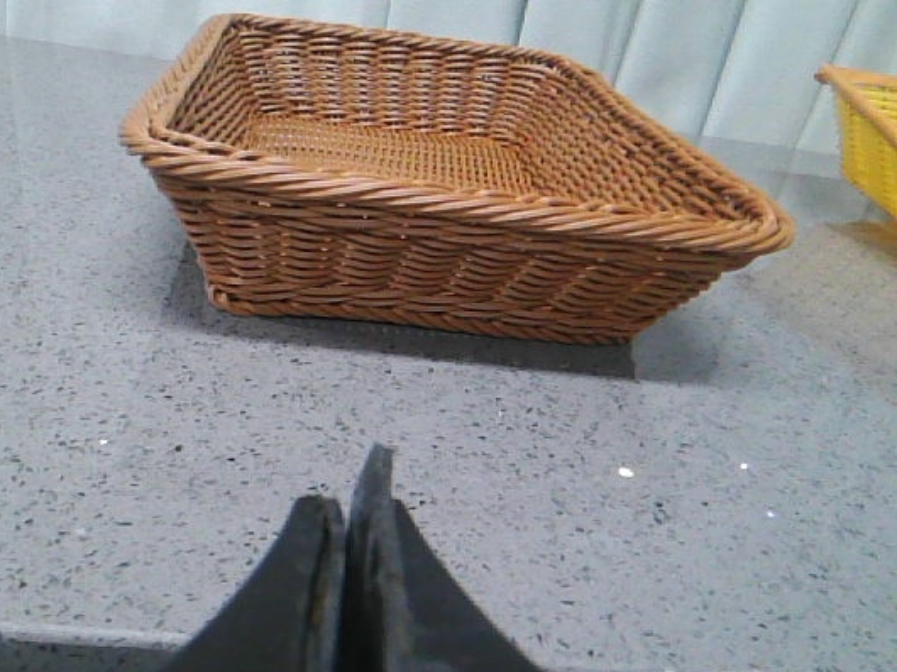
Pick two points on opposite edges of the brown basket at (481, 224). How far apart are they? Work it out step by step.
Actual size ≈ 23.0 cm
Edges: (137, 155), (781, 210)
Size in the image = √((781 − 137)² + (210 − 155)²) = 646 px
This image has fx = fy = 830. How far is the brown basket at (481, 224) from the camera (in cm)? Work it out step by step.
Distance = focal length × actual size ÷ size in the image = 830 × 23.0 ÷ 646 = 29.6 cm
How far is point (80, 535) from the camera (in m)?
0.205
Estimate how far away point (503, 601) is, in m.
0.205
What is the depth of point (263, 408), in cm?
26.5
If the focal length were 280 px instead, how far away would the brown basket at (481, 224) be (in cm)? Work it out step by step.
Distance = focal length × actual size ÷ size in the image = 280 × 23.0 ÷ 646 = 10.0 cm
